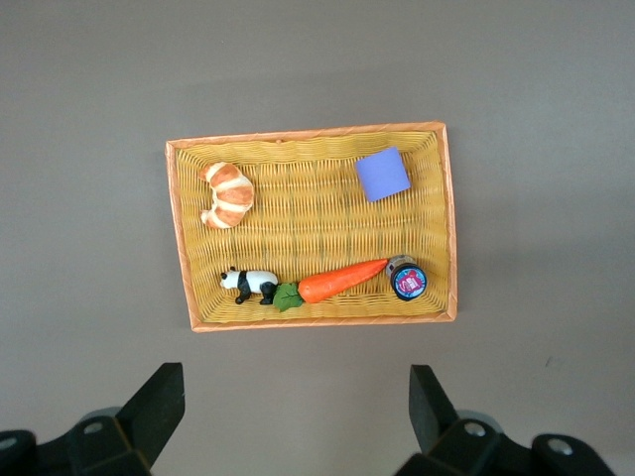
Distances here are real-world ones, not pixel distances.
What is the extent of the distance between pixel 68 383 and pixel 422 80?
775 millimetres

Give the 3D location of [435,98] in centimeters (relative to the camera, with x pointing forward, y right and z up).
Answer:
(57.7, 17.2, 21.7)

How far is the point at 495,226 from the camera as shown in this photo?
59.8 cm

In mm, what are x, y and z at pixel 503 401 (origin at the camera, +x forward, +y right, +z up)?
(635, 304, -265)

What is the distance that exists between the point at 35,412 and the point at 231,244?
0.47 metres

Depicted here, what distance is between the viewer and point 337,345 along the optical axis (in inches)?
25.04

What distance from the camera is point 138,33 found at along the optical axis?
0.58 m

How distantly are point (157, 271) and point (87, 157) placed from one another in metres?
0.21

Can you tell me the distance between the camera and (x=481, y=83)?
57.1cm

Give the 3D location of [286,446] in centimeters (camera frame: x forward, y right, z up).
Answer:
(66.5, -6.0, -35.6)

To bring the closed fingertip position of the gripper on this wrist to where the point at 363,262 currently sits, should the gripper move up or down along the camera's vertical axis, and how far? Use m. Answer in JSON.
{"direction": "up", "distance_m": 0.031}

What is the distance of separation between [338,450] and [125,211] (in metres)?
0.54

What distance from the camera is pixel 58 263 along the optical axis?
640mm

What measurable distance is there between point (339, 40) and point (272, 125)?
0.16 metres

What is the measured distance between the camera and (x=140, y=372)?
0.66 meters

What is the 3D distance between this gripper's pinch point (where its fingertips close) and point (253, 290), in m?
0.44

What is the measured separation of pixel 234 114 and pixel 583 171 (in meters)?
0.54

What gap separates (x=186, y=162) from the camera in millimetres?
570

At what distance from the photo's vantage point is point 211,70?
58.8 centimetres

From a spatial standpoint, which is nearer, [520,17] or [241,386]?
[520,17]

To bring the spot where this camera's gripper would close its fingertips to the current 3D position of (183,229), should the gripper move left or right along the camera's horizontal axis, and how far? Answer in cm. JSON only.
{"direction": "left", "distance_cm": 19.4}

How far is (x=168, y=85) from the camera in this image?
59.4cm

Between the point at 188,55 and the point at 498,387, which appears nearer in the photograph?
the point at 188,55

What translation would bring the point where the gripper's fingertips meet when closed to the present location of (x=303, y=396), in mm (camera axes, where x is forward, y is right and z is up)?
(486, -19, -199)

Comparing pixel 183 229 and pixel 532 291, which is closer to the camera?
pixel 183 229
